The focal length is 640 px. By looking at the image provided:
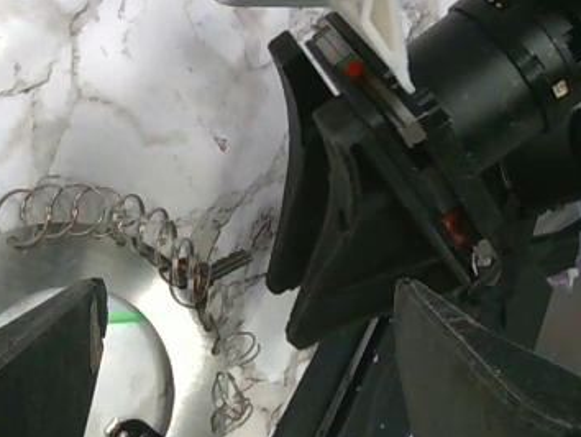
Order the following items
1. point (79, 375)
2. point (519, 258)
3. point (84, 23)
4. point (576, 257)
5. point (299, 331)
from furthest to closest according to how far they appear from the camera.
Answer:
point (576, 257) > point (519, 258) > point (84, 23) > point (299, 331) > point (79, 375)

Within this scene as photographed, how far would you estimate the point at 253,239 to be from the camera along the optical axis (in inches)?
12.98

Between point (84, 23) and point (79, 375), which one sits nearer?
point (79, 375)

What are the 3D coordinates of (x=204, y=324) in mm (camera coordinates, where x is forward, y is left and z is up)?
(301, 41, -50)

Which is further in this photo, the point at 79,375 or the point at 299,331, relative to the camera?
the point at 299,331

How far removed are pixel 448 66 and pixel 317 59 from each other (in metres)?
0.046

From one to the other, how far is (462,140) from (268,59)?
164mm

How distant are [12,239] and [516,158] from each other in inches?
13.06

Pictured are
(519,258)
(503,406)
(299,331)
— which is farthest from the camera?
(519,258)

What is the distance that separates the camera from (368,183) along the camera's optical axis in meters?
0.221

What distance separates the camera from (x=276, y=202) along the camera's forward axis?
34.3cm

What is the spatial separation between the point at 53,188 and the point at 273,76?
144 mm

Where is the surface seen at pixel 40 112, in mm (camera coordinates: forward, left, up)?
(272, 107, 45)

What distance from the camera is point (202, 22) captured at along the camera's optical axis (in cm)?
33.6

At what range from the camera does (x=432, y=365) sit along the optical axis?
118 millimetres

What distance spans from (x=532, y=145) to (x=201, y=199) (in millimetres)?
243

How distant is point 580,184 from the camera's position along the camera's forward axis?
0.418 metres

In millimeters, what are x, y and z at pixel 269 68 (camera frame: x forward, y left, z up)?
(359, 12, 84)

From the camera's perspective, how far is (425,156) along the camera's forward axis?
22.7cm

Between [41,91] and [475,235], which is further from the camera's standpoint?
[41,91]

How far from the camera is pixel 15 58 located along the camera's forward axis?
27.0 centimetres

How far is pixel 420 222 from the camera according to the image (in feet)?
0.749
